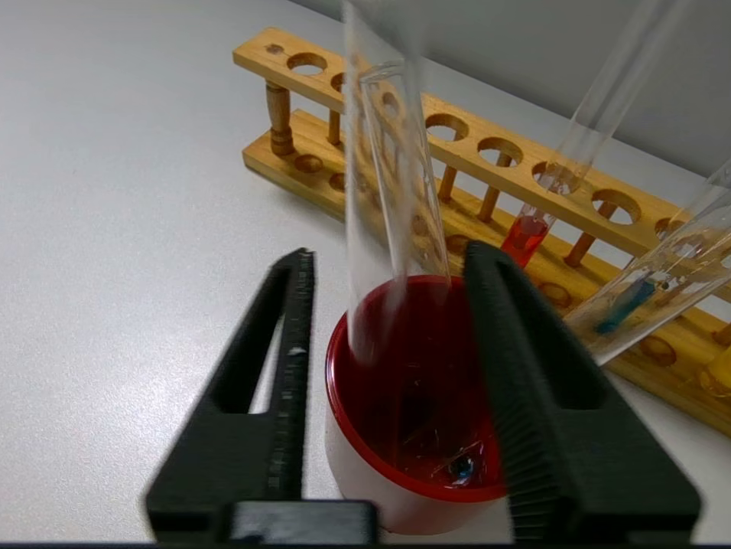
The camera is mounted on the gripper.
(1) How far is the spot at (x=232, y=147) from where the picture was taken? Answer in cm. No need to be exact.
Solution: 36 centimeters
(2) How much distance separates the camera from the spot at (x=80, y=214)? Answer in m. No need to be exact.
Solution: 0.30 meters
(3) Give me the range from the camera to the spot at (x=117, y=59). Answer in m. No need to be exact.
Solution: 0.42 meters
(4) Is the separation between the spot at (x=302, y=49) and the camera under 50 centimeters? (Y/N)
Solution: Y
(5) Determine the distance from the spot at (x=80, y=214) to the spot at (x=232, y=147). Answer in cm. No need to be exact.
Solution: 11 centimeters
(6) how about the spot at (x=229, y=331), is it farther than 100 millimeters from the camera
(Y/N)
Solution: Y
